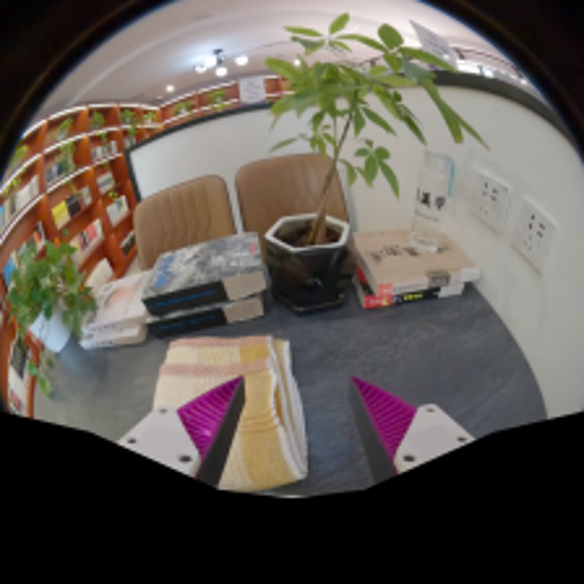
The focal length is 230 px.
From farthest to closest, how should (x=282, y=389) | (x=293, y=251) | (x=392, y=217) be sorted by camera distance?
(x=392, y=217) > (x=293, y=251) > (x=282, y=389)

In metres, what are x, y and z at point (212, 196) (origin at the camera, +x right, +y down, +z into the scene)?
(-0.279, -0.329, 0.713)

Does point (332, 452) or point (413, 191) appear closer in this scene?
point (332, 452)

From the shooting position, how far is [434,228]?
331 millimetres

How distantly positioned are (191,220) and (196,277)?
52.8 cm

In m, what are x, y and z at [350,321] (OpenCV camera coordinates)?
(0.088, 0.046, 0.337)

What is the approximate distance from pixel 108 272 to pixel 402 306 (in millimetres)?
2481

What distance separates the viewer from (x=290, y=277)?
32.8 centimetres

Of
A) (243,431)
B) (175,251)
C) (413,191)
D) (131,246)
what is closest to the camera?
(243,431)

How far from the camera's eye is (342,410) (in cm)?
23.7

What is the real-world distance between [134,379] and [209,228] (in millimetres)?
606

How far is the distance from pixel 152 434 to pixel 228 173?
130.2 cm

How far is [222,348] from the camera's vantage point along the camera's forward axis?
279mm

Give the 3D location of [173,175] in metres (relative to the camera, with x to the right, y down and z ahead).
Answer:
(-0.683, -0.661, 1.053)

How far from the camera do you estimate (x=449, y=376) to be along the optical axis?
0.238 meters

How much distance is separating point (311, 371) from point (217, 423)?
203mm

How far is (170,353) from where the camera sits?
273mm

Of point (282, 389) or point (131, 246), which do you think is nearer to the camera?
point (282, 389)

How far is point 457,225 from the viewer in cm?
37.1

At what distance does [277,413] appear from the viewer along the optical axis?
202 mm

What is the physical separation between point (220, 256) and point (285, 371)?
0.694 feet

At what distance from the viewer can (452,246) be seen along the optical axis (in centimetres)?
38.0

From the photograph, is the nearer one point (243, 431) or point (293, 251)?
point (243, 431)
